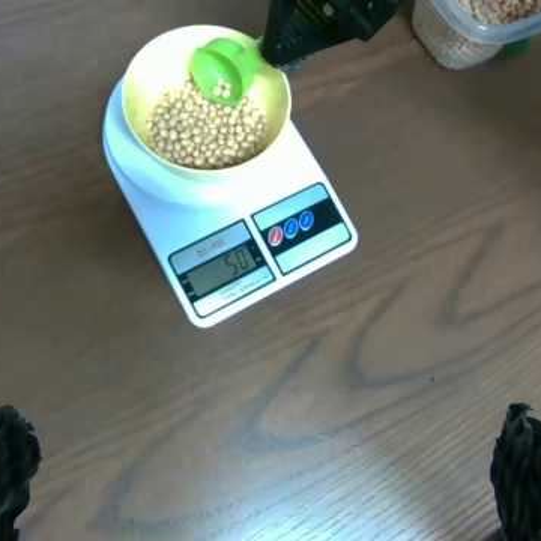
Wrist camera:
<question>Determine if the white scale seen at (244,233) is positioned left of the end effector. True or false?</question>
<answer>true</answer>
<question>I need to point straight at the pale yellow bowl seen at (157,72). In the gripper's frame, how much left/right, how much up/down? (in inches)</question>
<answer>3.4in to the left and 1.8in up</answer>
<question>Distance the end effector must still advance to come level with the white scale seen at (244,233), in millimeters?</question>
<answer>286mm</answer>
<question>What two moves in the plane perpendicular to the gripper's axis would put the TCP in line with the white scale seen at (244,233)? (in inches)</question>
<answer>0.8in to the left and 2.8in down</answer>
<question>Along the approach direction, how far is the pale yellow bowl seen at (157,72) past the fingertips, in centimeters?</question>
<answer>32.3cm</answer>
